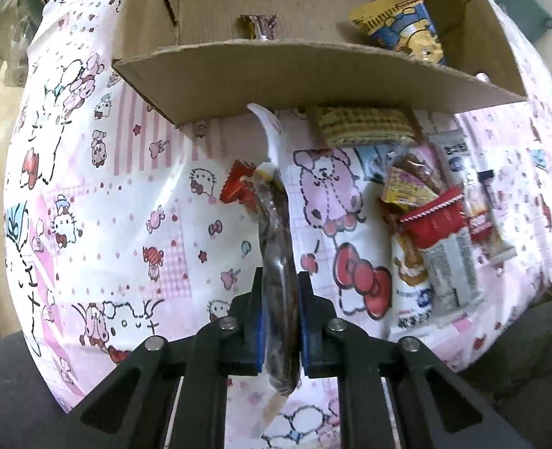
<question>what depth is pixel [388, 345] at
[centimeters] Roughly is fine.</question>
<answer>7 centimeters</answer>
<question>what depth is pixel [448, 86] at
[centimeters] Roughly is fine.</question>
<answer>10 centimeters</answer>
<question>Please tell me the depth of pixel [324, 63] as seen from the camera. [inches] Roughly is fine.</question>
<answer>3 inches</answer>
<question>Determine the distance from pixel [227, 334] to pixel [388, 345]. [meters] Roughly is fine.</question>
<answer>0.05 meters</answer>
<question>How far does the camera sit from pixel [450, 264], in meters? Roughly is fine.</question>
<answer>0.13 meters</answer>
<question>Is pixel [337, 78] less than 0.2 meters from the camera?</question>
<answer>yes</answer>
